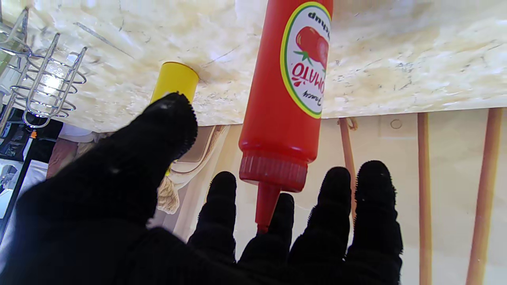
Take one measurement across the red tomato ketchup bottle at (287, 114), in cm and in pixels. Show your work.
Physical size: about 4.3 cm
Edge pixels: (246, 110), (320, 118)
Size in the image = sqrt((320 - 246)^2 + (118 - 110)^2) = 74 px
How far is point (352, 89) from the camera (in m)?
0.253
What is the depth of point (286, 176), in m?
0.110
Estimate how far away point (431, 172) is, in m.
0.275
